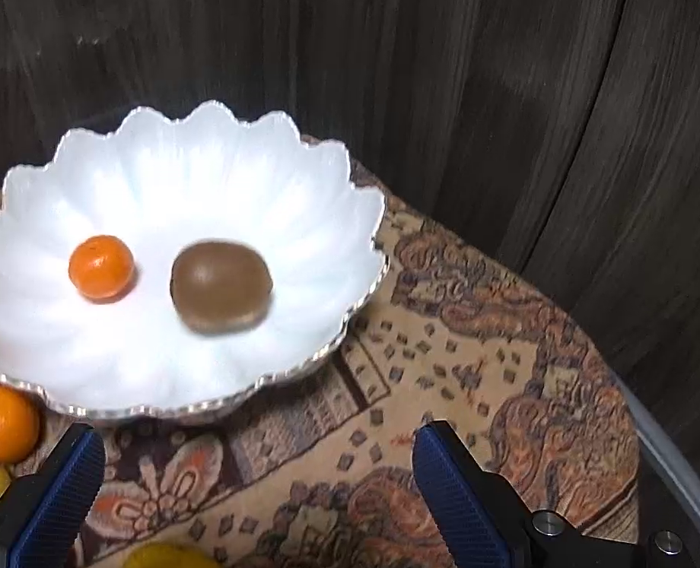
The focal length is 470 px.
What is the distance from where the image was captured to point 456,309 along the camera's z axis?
13.23 inches

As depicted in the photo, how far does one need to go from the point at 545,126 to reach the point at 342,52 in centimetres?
26.1

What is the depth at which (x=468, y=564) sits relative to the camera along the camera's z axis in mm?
80

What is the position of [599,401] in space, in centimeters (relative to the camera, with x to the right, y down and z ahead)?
(18.0, 7.9, 29.2)

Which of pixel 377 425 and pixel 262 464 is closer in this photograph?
pixel 262 464

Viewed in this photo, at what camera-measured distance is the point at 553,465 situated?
10.32 inches

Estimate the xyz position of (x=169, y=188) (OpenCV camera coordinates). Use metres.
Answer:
(-0.147, -0.080, 0.361)

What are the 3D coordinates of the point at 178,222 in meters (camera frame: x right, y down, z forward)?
(-0.135, -0.050, 0.353)

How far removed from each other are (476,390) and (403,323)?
6.9 centimetres

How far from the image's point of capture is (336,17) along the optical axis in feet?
1.539

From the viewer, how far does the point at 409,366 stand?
0.295 metres

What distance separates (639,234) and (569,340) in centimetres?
9.8

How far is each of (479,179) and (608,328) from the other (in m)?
0.178

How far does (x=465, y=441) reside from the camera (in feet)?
0.863

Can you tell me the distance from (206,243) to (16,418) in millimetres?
157

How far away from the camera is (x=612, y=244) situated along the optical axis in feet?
1.092

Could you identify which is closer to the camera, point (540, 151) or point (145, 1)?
point (540, 151)

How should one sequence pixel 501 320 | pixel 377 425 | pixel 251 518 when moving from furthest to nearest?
1. pixel 501 320
2. pixel 377 425
3. pixel 251 518

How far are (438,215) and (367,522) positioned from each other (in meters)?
0.333

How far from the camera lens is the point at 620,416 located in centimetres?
28.6

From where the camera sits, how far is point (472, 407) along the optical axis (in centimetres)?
28.4

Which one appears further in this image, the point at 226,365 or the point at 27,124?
the point at 27,124

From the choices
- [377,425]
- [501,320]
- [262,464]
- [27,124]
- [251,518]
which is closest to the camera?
[251,518]
